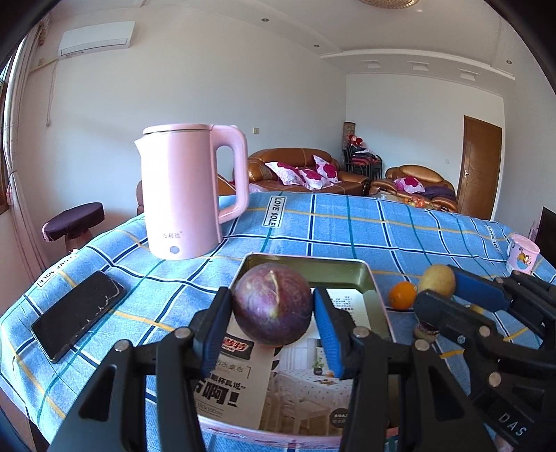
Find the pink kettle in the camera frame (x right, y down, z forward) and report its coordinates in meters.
(-0.136, -0.031, 0.309)
